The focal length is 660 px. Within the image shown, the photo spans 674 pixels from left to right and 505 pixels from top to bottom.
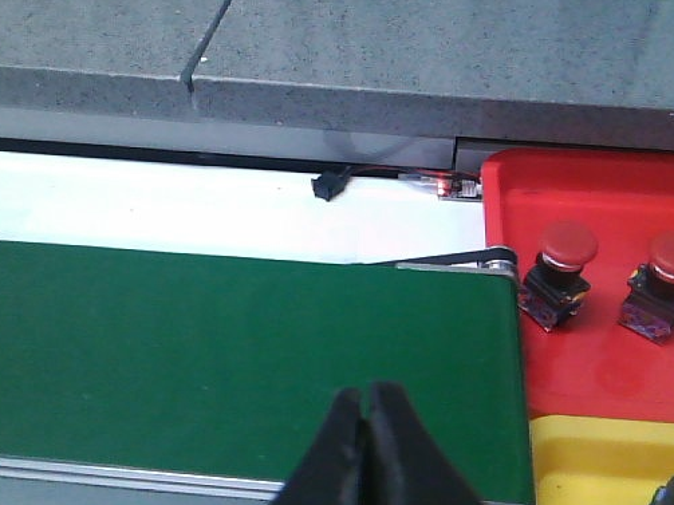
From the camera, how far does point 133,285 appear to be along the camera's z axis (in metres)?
0.420

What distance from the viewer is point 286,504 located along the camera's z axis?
77mm

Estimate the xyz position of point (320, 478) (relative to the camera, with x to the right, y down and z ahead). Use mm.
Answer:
(-2, 28, 82)

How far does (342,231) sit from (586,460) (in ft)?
0.848

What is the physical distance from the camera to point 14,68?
55.2cm

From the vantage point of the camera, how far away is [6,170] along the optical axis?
61.7 centimetres

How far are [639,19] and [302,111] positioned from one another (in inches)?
12.71

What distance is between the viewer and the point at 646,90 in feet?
1.687

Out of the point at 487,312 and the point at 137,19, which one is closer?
the point at 487,312

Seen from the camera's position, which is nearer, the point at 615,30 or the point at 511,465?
the point at 511,465

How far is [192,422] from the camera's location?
1.157 feet

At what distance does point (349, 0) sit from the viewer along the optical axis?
629 mm

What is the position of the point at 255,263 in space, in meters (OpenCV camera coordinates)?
(-0.053, 0.007, 0.431)

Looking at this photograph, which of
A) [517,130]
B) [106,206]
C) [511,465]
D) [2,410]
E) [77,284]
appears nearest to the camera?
[511,465]

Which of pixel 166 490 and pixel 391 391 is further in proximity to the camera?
pixel 166 490

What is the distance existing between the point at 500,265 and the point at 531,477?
14.2cm

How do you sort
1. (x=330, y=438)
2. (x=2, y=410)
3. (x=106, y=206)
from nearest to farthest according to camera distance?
(x=330, y=438) → (x=2, y=410) → (x=106, y=206)

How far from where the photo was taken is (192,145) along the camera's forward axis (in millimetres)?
609

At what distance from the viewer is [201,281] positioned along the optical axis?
0.421m

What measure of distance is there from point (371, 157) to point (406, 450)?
0.519 m

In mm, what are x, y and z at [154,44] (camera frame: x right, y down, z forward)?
(-155, -177, 573)

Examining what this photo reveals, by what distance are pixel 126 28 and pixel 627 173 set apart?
0.451 metres

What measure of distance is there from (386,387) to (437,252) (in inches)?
16.82
